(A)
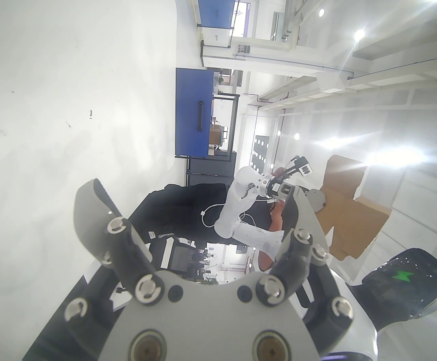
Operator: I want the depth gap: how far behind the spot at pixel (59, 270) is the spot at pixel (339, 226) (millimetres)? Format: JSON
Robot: {"result_mm": 198}
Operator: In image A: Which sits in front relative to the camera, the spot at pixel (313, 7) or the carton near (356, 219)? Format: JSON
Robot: {"result": "carton near (356, 219)"}
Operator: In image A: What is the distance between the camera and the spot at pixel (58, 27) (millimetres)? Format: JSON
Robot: {"result_mm": 148}
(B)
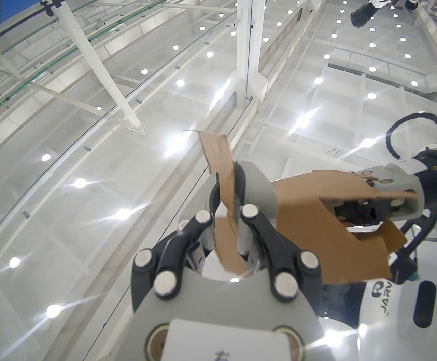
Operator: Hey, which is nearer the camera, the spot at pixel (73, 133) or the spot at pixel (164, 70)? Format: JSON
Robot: {"result": "spot at pixel (73, 133)"}
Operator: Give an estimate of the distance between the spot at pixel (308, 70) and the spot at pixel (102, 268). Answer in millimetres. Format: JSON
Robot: {"result_mm": 8112}
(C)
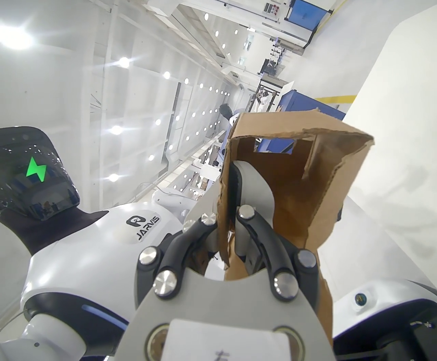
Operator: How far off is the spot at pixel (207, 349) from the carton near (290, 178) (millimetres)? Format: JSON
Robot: {"result_mm": 159}
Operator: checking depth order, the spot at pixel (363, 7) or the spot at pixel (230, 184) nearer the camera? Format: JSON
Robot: {"result": "spot at pixel (230, 184)"}
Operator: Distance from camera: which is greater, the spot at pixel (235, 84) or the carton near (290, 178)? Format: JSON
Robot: {"result": "spot at pixel (235, 84)"}
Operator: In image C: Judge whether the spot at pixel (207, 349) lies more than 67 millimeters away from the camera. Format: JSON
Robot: {"result": false}
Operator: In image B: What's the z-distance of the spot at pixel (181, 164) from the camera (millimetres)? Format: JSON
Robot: {"result_mm": 4640}
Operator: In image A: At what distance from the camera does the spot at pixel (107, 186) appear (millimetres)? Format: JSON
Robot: {"result_mm": 266}
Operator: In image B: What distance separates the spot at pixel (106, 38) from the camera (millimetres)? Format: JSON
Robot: {"result_mm": 4109}
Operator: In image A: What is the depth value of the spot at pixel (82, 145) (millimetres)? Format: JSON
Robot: {"result_mm": 205}
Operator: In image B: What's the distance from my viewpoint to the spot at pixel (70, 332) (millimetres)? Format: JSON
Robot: {"result_mm": 2987}
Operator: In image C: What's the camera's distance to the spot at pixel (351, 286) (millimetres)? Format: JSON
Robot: {"result_mm": 1092}
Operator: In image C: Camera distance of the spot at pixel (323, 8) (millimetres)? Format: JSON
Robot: {"result_mm": 3940}
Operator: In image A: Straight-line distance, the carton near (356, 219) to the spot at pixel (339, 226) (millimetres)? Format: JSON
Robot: {"result_mm": 37}
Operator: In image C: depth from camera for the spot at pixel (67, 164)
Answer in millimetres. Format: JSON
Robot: {"result_mm": 3368}
